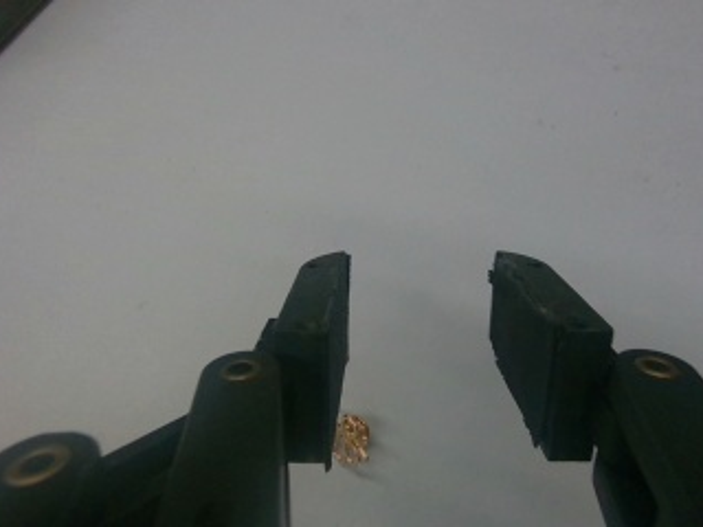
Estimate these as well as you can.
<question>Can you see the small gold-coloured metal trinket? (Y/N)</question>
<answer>Y</answer>
